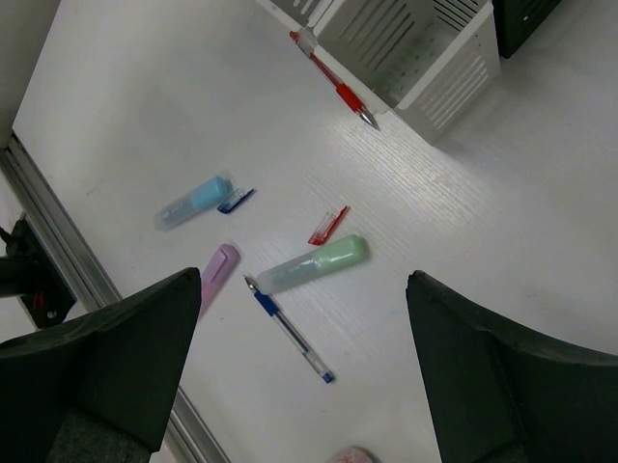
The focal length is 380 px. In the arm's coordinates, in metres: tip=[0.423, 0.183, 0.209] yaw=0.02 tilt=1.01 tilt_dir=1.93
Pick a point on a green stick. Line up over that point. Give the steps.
Green stick: at (314, 262)
Where the gripper would land: (418, 262)
Gap right in the image ~ -0.090 m
Gap up in the image ~ -0.001 m
Image right, in the arm's axes = (cos(yaw), sin(yaw)) = (cos(0.02), sin(0.02)) = (1.000, 0.020)
Image up, in the arm's axes = (-sin(yaw), cos(yaw)) = (-0.020, 1.000)
Move = gap right * image right + gap up * image up = -0.090 * (1.000, 0.020) + (-0.001) * (-0.020, 1.000) = (-0.090, -0.003) m
New position = tip + move = (0.423, 0.183) + (-0.090, -0.003) = (0.333, 0.180) m
Length of the move = sqrt((-0.090)**2 + (-0.003)**2) = 0.090 m
Lined up before the move (within 0.02 m)? 0.090 >= 0.02, so no
